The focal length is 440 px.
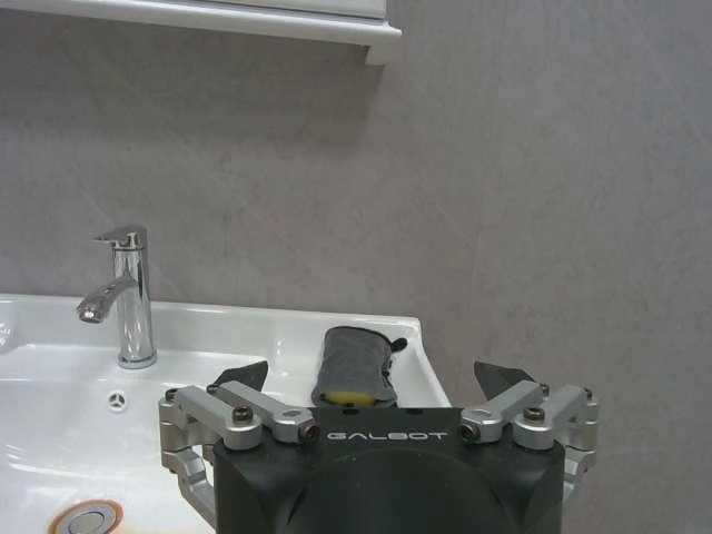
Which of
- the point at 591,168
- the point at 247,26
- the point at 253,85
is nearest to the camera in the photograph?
the point at 247,26

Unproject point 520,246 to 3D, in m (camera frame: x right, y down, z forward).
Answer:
(0.265, -0.039, 0.679)

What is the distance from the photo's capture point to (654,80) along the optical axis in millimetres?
632

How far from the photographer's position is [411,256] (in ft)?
2.203

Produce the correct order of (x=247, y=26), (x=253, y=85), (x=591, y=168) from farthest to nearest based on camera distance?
(x=591, y=168) > (x=253, y=85) > (x=247, y=26)

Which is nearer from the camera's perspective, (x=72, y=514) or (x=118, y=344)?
(x=72, y=514)

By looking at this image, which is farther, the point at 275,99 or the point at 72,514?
the point at 275,99

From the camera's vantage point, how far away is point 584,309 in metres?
0.707

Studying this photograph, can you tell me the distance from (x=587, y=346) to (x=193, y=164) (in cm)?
69.0

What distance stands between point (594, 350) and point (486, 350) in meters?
0.185

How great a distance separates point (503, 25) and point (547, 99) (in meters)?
0.123

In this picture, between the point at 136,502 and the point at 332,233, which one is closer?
the point at 136,502

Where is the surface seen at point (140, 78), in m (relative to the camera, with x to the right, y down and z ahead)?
(-0.289, -0.265, 0.590)

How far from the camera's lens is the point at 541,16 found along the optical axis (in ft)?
1.980

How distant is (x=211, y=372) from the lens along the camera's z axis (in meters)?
0.601

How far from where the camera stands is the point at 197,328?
0.641 metres

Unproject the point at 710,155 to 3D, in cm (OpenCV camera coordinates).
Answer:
(55.1, -17.8, 66.1)

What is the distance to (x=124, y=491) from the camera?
52.8 cm

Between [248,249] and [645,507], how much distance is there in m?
0.852

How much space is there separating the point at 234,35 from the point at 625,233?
2.146ft

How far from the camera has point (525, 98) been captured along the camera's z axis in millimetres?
628

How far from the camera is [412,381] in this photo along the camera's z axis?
0.577m

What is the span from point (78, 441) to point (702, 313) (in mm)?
958
